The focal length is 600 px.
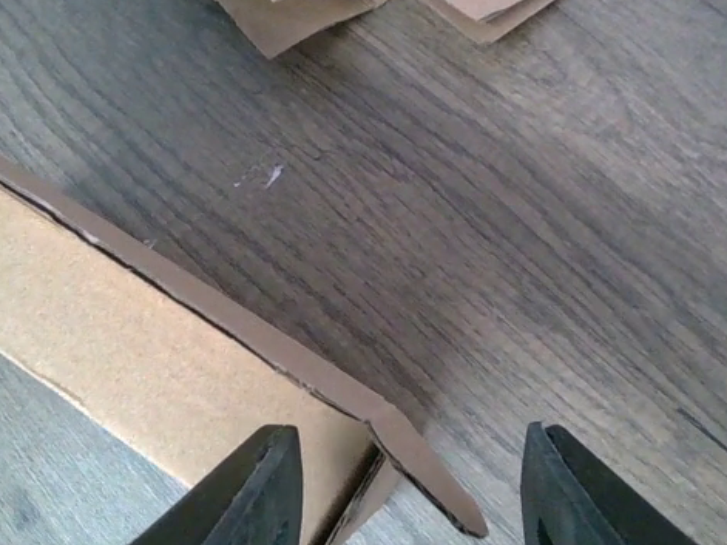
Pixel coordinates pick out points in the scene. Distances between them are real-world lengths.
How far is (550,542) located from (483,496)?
146 mm

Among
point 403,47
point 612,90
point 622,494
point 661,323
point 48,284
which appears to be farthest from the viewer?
point 403,47

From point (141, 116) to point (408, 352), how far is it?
16.8cm

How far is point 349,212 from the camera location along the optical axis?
0.847ft

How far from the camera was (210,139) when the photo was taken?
278 millimetres

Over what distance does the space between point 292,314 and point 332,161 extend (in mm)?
69

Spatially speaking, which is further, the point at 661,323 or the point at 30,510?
the point at 30,510

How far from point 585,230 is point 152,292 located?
0.170 meters

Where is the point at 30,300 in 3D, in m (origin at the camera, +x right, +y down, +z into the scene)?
(-0.077, 0.006, 0.143)

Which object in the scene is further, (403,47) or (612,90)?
(403,47)

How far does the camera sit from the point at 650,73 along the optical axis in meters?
0.243

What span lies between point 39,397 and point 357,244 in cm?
15.4

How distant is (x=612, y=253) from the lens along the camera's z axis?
9.18 inches

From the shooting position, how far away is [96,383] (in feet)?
0.449

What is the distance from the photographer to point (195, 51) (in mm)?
288

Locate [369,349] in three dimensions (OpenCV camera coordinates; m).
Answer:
(0.003, 0.031, 0.246)

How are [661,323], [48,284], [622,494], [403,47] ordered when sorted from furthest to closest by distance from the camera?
[403,47] → [661,323] → [48,284] → [622,494]

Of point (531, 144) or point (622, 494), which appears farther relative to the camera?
point (531, 144)

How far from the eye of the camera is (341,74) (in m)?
0.271

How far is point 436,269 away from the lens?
24.6cm

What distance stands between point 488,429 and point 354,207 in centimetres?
10.6

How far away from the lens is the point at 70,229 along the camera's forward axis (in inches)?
5.67

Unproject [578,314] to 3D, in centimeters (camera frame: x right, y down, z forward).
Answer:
(8.4, 1.6, 23.2)
